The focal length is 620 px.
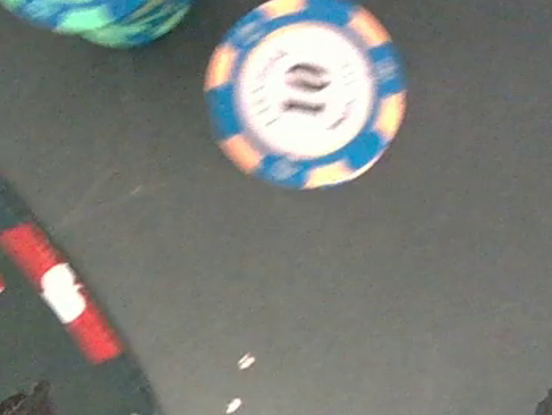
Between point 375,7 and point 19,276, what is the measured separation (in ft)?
0.42

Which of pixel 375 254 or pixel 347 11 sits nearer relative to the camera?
pixel 347 11

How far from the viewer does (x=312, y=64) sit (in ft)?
0.42

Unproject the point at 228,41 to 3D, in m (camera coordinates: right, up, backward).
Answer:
(-0.010, 0.034, -0.128)

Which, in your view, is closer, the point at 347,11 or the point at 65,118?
the point at 347,11

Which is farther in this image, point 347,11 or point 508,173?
point 508,173

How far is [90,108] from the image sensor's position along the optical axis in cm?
17.6

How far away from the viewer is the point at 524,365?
189 mm

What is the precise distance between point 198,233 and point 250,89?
0.206 ft

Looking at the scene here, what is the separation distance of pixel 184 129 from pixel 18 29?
0.177 ft

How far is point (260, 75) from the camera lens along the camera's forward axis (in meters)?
0.13

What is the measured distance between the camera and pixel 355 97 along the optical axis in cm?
13.0

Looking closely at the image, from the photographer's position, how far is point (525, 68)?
18.3 centimetres

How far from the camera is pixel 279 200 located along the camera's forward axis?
0.18m

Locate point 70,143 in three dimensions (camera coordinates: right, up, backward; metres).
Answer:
(-0.058, 0.018, -0.176)

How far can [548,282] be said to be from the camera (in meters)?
0.19

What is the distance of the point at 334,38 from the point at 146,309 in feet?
0.32

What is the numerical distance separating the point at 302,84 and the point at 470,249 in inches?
3.39

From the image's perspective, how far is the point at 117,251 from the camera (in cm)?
17.9

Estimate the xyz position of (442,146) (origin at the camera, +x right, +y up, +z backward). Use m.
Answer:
(0.049, 0.018, -0.183)

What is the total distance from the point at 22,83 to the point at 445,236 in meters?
0.13
